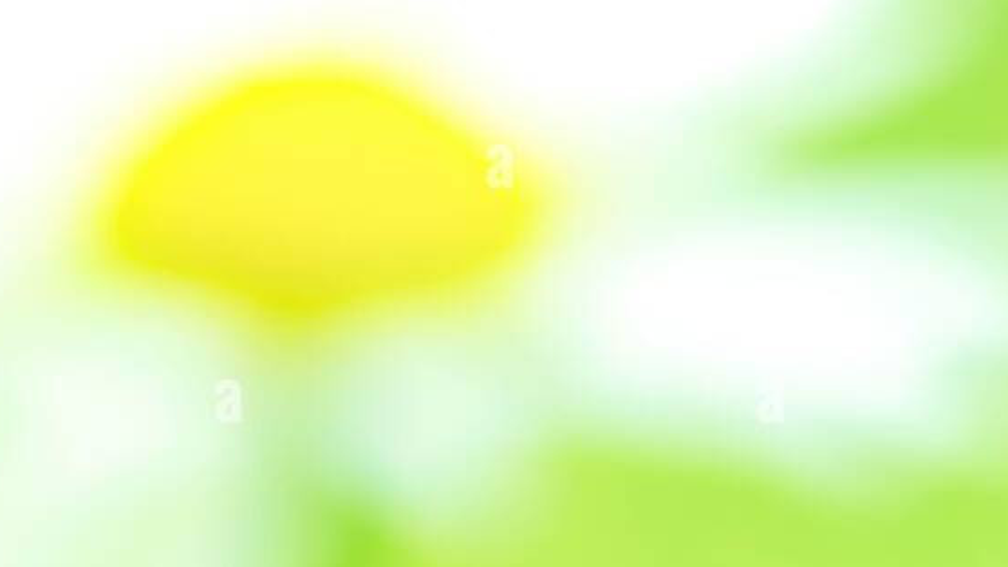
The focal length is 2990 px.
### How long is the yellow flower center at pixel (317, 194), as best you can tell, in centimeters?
The span of the yellow flower center at pixel (317, 194) along its longest direction is 1.2 centimeters.

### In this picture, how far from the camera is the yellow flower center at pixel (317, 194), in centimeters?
Along the camera's viewing axis, the yellow flower center at pixel (317, 194) is 8.8 centimeters out.

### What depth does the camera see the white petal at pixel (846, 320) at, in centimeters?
Measured from the camera, the white petal at pixel (846, 320) is 8.9 centimeters away.

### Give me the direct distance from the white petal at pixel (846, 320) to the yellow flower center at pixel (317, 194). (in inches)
The straight-line distance between the white petal at pixel (846, 320) and the yellow flower center at pixel (317, 194) is 0.6 inches.

